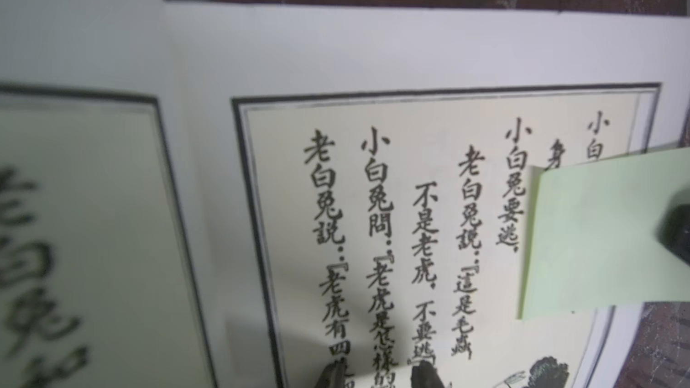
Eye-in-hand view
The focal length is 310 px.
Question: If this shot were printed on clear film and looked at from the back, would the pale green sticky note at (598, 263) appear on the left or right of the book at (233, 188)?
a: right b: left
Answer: b: left

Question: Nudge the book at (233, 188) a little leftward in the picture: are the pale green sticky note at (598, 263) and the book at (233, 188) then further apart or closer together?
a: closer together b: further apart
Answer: b: further apart

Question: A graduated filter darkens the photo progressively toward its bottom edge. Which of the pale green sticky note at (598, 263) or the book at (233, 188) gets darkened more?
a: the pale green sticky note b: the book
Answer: a: the pale green sticky note

